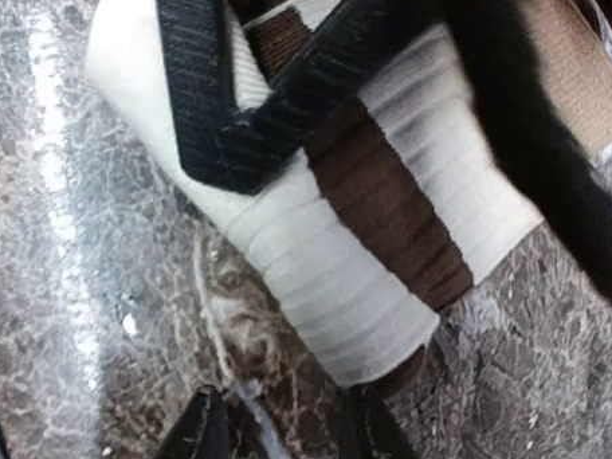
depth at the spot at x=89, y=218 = 9.6cm
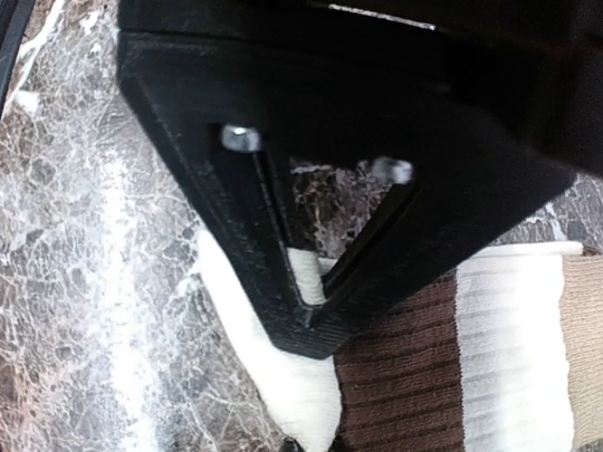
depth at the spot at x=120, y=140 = 8.3cm
